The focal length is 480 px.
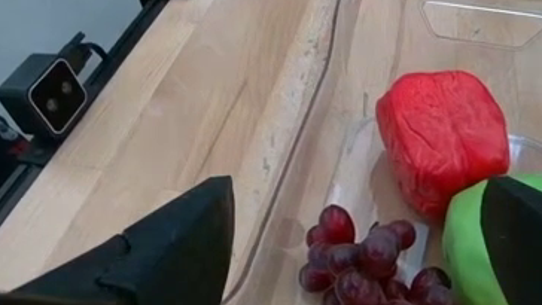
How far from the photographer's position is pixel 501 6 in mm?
412

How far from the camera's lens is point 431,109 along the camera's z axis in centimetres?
26.0

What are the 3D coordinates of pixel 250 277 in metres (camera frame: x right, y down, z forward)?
(-0.011, 0.070, 0.282)

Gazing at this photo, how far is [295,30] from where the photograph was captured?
41.8cm

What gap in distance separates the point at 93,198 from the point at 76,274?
0.909 feet

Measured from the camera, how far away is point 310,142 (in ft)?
1.111

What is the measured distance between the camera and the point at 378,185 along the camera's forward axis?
311mm

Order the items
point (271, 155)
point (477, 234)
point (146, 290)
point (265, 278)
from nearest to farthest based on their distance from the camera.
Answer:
point (146, 290), point (477, 234), point (265, 278), point (271, 155)

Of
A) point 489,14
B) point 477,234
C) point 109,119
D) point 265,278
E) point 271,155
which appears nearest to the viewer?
point 477,234

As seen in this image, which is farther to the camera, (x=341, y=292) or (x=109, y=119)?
(x=109, y=119)

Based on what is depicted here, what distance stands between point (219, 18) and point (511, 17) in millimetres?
263

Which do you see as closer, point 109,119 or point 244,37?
point 109,119

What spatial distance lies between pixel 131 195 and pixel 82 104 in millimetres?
91

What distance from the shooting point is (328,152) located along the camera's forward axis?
0.331 meters

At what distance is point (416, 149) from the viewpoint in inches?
9.93

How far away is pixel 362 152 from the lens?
0.328m

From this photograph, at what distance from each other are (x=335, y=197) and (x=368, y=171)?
0.030 m

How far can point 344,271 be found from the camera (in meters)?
0.223

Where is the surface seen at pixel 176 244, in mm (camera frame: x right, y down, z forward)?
(-14, 14, 75)

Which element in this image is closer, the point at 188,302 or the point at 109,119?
the point at 188,302

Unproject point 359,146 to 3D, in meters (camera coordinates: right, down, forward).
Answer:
(0.062, -0.005, 0.331)

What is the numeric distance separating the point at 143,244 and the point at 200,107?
0.302m

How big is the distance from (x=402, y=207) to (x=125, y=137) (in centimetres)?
20.1
